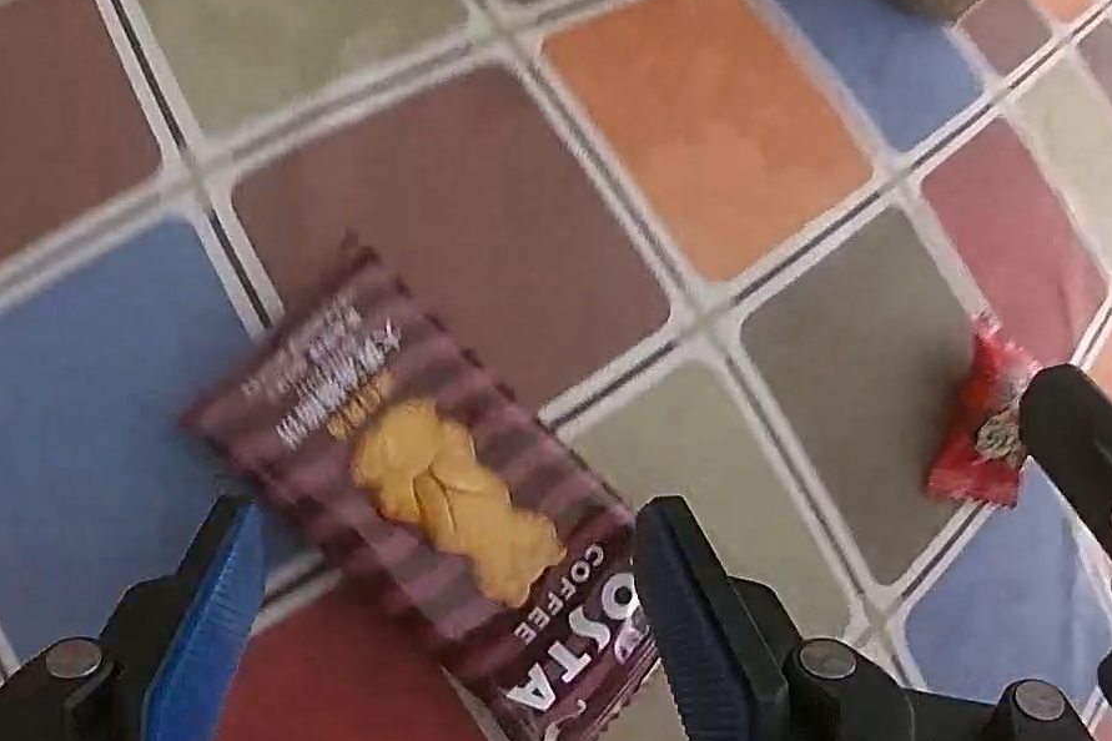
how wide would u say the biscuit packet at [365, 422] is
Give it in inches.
Around 1.6 inches.
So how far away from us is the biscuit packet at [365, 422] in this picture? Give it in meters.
Around 0.123 meters.
